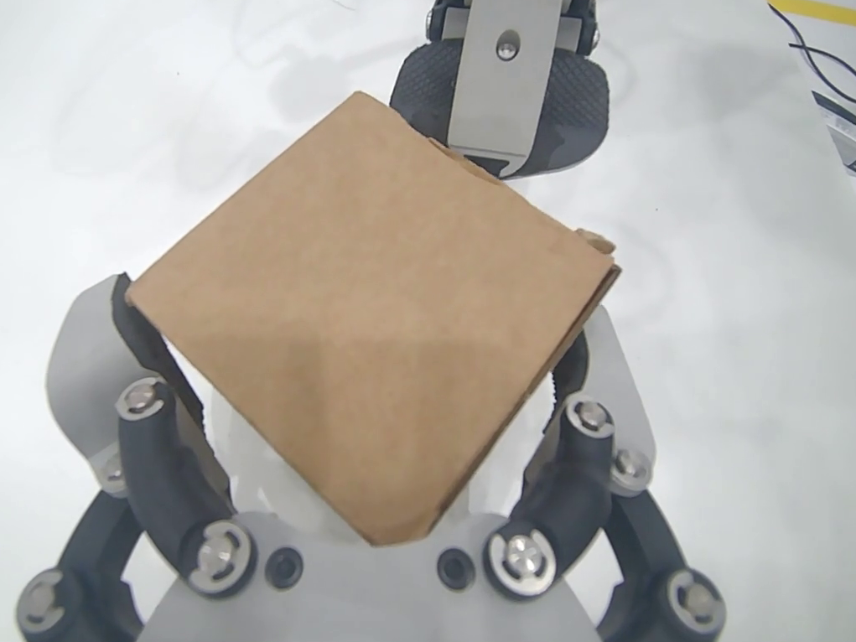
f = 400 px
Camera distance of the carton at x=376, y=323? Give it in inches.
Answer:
3.3 in.
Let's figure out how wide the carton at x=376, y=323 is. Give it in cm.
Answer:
8.3 cm.
